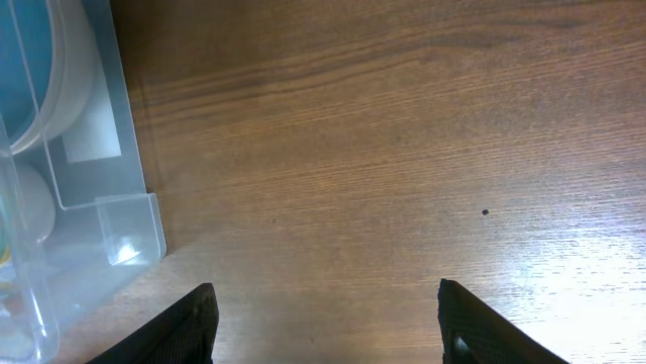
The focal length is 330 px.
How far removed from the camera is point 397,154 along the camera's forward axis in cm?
26.7

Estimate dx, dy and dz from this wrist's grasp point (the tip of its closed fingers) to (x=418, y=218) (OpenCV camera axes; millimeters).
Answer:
(82, -3, 177)

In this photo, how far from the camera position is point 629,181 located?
233mm

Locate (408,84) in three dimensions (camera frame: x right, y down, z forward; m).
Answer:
(0.069, -0.075, 0.256)

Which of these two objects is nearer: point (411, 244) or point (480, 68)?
point (480, 68)

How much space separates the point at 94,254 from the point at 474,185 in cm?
36.9

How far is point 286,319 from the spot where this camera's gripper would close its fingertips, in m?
0.245

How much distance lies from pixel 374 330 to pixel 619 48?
11.17 inches

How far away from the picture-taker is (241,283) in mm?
321

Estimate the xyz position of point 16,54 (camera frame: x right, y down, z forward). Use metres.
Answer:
(-0.266, -0.111, 0.285)

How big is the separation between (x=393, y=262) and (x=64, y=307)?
0.248 m

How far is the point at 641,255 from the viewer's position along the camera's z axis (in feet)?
0.784

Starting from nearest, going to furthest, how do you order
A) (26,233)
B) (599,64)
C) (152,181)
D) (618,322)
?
(26,233)
(599,64)
(618,322)
(152,181)

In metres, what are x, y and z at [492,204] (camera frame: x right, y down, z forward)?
(0.135, 0.019, 0.257)

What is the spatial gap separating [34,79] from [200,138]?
0.424ft

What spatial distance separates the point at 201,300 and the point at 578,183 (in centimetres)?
27.3

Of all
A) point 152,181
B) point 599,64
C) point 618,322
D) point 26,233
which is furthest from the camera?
point 152,181

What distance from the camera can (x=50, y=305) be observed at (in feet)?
0.685

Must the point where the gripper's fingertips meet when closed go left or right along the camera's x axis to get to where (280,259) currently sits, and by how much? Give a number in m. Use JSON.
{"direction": "left", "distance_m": 0.037}

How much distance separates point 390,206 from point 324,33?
5.96 inches

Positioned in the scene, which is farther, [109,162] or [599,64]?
[109,162]

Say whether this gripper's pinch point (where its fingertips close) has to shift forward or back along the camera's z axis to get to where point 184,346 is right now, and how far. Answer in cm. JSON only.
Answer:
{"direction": "back", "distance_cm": 1.8}

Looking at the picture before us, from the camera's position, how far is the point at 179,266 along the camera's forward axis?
0.335m

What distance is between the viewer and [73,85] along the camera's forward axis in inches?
10.72

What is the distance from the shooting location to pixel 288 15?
268 millimetres

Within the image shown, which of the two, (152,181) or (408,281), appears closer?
(408,281)

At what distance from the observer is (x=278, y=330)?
321mm
